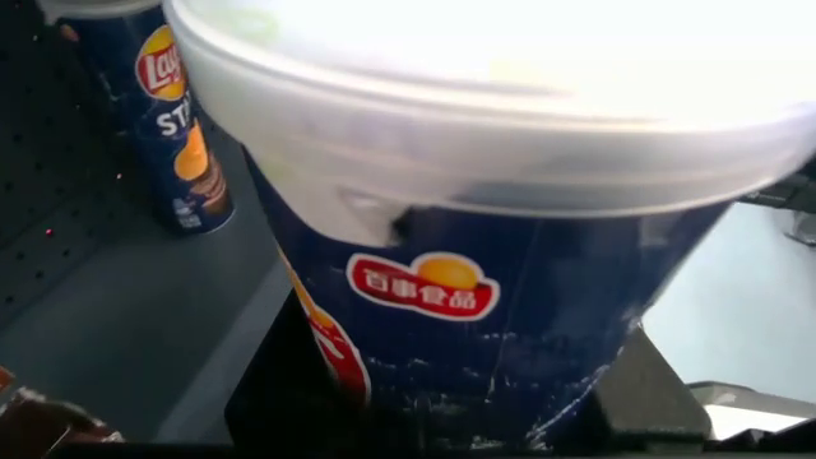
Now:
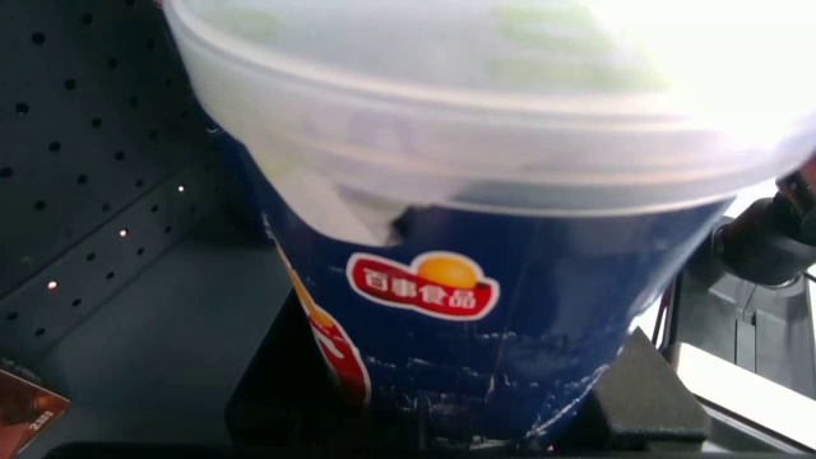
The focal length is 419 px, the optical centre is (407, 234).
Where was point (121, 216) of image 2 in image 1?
[46, 218]
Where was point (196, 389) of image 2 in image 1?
[132, 349]
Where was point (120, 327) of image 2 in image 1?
[54, 315]
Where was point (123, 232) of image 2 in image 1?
[48, 231]
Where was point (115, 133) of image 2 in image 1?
[34, 146]
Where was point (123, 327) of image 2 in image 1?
[57, 315]
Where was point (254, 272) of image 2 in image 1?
[173, 258]
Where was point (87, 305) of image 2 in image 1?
[18, 303]
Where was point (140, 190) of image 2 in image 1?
[62, 197]
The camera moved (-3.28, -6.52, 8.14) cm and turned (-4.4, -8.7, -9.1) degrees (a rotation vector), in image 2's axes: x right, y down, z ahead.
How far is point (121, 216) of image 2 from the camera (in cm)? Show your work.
Same point in image 1: (46, 218)
Lens distortion: small
Corrected for the turn = (46, 218) rotated by (4.4, 8.7, 9.1) degrees = (150, 142)
Shift in y = 142 - 216 = -74 px
Pixels from centre = 142 - 234 = -92 px
Depth = (focal length · move down - pixels from centre · move ahead) / shift = (419 · (-6.52) - (-92) · 8.14) / (-74) = (-2731.88 - (-748.88)) / (-74) = -1983 / (-74) = 26.8 cm
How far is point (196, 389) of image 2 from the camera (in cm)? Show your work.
Same point in image 1: (132, 349)
Lens distortion: small
Corrected for the turn = (132, 349) rotated by (4.4, 8.7, 9.1) degrees = (208, 272)
Shift in y = 272 - 389 = -117 px
Pixels from centre = 272 - 234 = 38 px
Depth = (focal length · move down - pixels from centre · move ahead) / shift = (419 · (-6.52) - 38 · 8.14) / (-117) = (-2731.88 - 309.32) / (-117) = -3041.2 / (-117) = 26.0 cm
